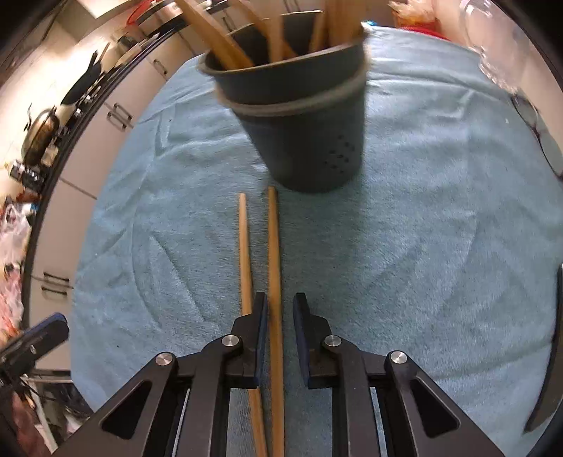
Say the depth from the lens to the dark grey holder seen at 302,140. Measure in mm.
Approx. 92 mm
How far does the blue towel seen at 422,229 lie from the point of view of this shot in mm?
Approx. 115 mm
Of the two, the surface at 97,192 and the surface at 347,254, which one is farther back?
The surface at 97,192
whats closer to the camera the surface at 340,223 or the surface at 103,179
The surface at 340,223
